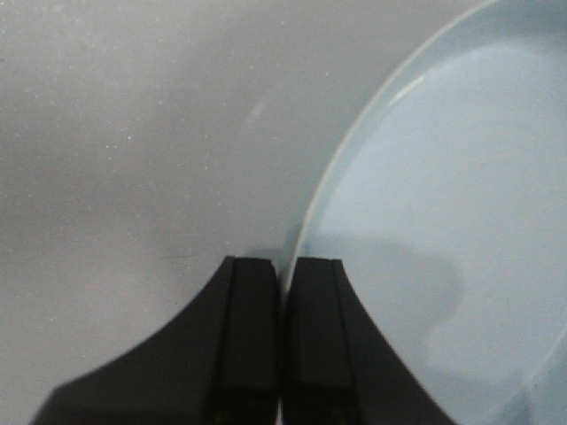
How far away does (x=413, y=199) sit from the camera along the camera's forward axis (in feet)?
0.493

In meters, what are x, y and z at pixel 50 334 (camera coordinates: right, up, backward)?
(-0.089, -0.054, -0.166)

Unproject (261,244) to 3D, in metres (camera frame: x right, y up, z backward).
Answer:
(-0.009, -0.021, -0.178)

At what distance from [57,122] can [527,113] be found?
0.165 metres

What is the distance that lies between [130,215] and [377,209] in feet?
0.301

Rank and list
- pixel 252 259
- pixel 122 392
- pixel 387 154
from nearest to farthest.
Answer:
1. pixel 122 392
2. pixel 252 259
3. pixel 387 154

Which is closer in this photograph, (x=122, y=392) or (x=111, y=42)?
(x=122, y=392)

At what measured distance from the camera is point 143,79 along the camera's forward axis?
0.518 ft

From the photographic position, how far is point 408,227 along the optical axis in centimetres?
15.2

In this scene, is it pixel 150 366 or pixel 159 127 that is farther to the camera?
pixel 159 127

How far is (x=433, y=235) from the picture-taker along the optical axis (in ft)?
0.514

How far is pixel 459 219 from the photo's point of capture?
0.158 metres

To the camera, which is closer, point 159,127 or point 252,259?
point 252,259

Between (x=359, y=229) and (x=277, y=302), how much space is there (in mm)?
58

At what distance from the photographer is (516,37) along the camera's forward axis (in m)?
0.144

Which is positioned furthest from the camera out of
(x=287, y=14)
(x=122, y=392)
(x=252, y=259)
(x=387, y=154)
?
(x=287, y=14)

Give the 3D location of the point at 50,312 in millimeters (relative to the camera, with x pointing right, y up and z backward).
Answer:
(-87, -45, -164)

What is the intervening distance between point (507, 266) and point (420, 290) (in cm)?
3.9

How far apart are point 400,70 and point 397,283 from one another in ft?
0.243

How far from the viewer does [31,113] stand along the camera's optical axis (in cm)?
15.1

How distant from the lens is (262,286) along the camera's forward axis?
10.1 centimetres

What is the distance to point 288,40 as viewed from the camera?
167mm

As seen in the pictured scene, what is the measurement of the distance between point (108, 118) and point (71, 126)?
0.013m
